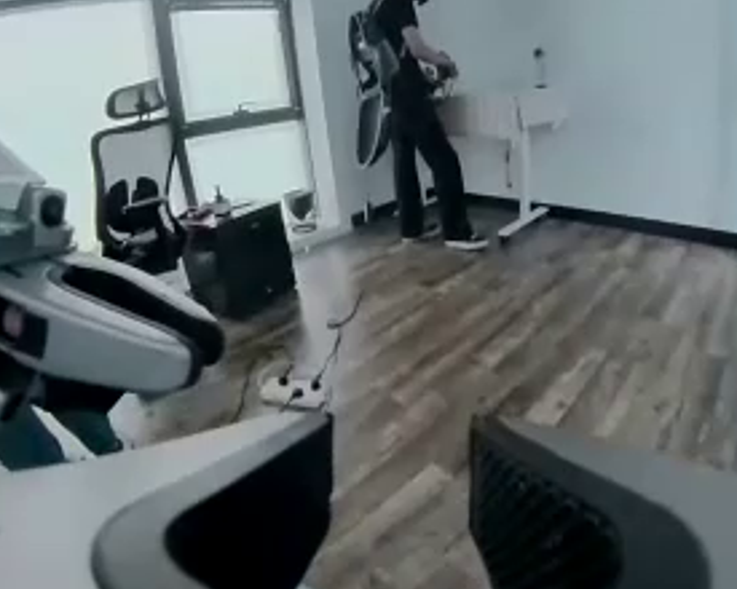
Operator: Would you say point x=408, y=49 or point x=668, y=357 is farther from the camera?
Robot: point x=408, y=49
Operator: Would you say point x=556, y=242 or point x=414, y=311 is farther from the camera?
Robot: point x=556, y=242
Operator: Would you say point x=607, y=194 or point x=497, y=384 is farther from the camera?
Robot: point x=607, y=194
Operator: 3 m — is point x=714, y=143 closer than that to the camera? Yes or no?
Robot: yes
